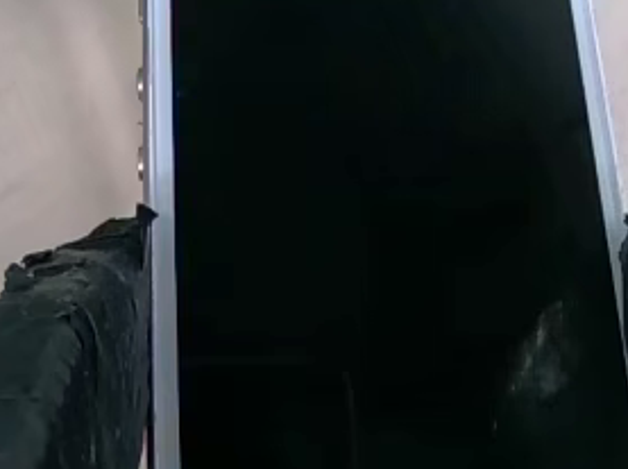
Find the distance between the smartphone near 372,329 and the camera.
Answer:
Around 3.9 inches
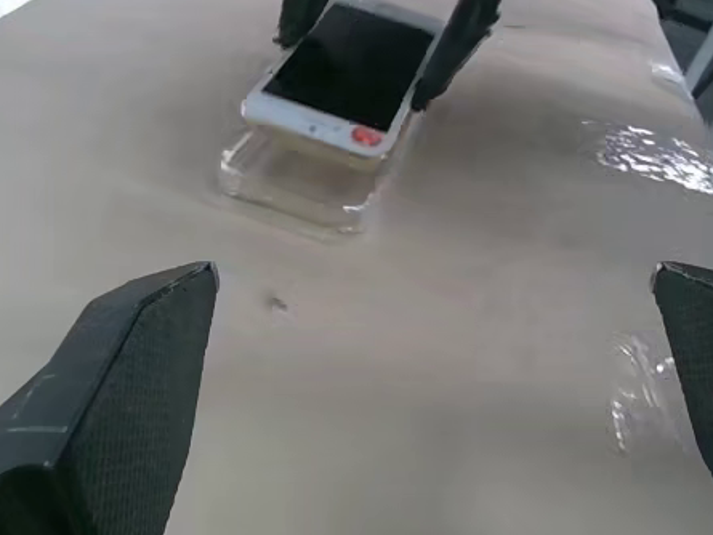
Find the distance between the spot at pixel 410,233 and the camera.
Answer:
Around 8.8 inches
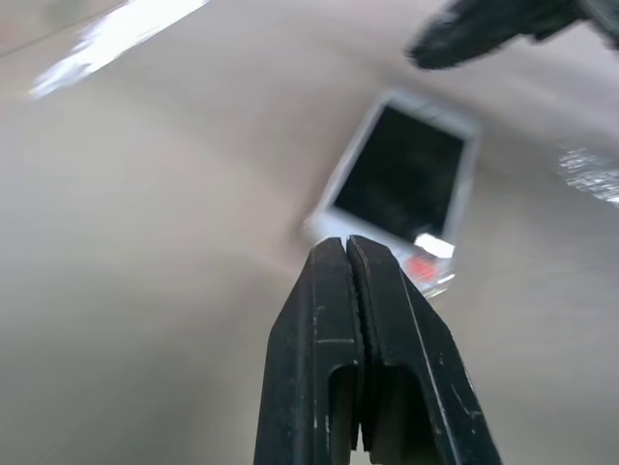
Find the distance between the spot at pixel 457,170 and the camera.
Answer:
Around 8.1 inches
